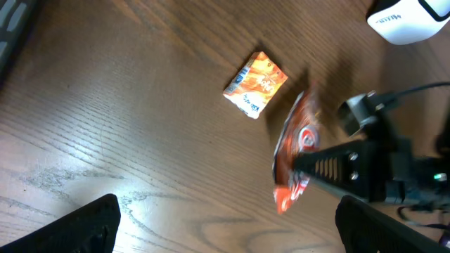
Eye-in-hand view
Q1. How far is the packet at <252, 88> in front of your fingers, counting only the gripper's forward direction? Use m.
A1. The packet at <252, 88>: 0.214 m.

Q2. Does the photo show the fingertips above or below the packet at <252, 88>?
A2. In the photo, the fingertips are below the packet at <252, 88>.

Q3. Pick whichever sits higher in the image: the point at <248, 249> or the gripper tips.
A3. In the image, the gripper tips appear higher than the point at <248, 249>.

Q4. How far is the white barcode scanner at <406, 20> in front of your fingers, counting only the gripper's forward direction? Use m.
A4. The white barcode scanner at <406, 20>: 0.283 m.

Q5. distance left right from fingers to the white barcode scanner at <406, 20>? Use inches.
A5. 10.0 in right or so.

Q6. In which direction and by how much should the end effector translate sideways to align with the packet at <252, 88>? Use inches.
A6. Close to 1.3 in right.

